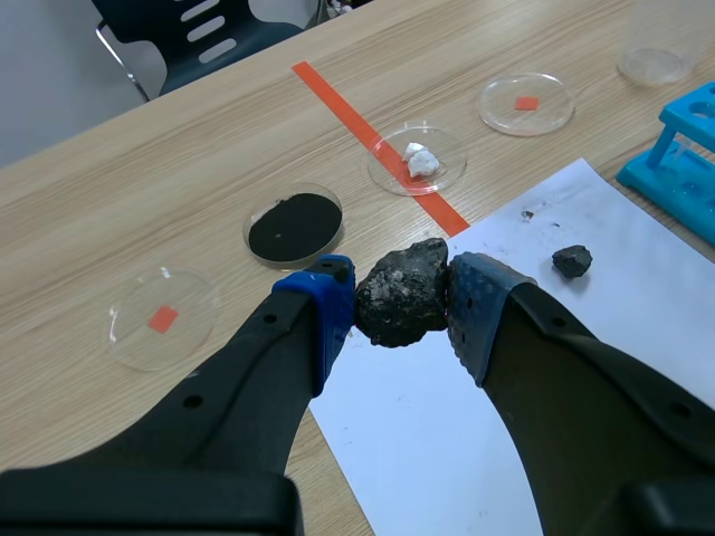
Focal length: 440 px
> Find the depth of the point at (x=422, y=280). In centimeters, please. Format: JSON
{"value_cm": 12.9}
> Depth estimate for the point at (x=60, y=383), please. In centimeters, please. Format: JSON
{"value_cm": 33.5}
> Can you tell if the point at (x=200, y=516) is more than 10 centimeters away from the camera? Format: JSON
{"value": false}
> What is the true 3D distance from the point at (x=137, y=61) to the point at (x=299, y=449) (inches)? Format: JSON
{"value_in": 43.5}
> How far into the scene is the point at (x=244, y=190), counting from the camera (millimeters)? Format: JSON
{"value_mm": 422}
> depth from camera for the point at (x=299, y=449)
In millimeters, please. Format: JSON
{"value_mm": 284}
